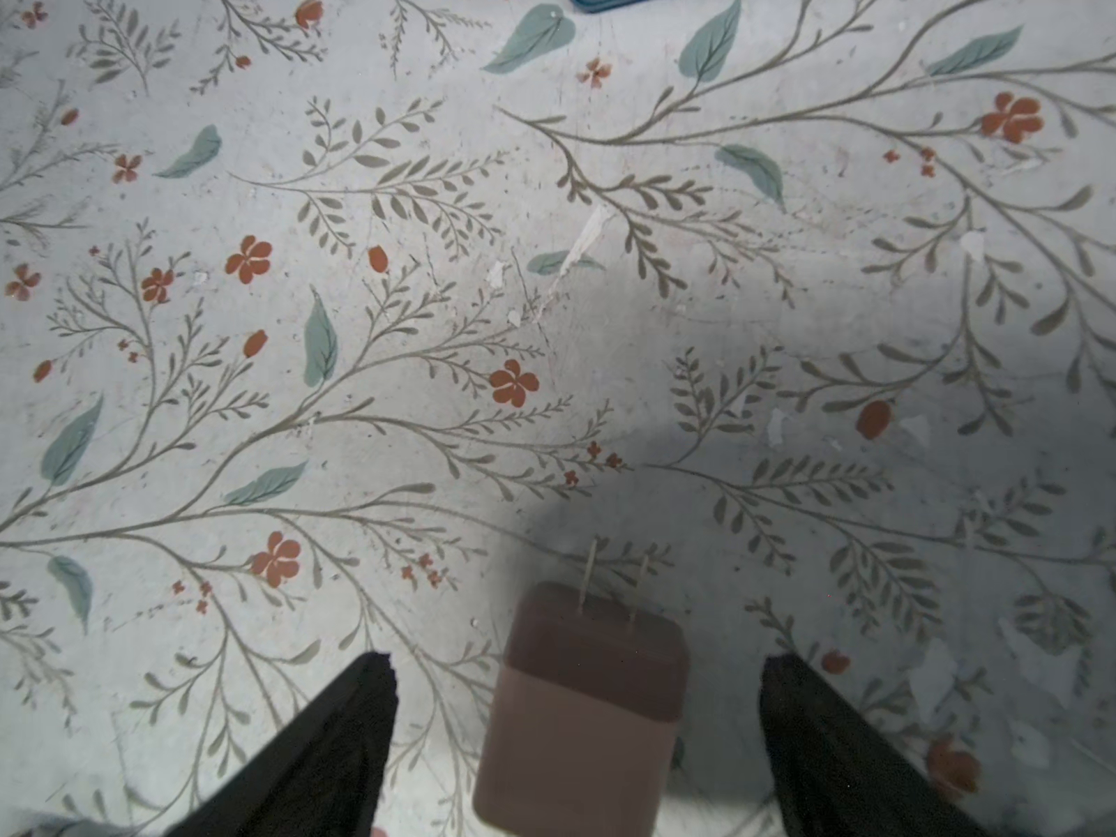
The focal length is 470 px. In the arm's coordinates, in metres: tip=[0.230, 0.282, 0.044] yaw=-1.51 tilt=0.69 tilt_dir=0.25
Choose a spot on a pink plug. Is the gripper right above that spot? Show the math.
Pink plug: at (585, 718)
Where the gripper would land: (597, 666)
Offset right in the picture ~ -0.003 m
Offset up in the picture ~ -0.010 m
Picture right, in the arm's axes = (cos(yaw), sin(yaw)) = (cos(-1.51), sin(-1.51)) = (0.061, -0.998)
Picture up, in the arm's axes = (-sin(yaw), cos(yaw)) = (0.998, 0.061)
Move = offset right * picture right + offset up * picture up = -0.003 * (0.061, -0.998) + (-0.010) * (0.998, 0.061) = (-0.010, 0.002) m
Goal = tip + move = (0.230, 0.282) + (-0.010, 0.002) = (0.220, 0.284) m
Distance to move = sqrt((-0.010)**2 + 0.002**2) = 0.010 m
Lined up (within 0.02 m)? 0.010 < 0.02, so yes
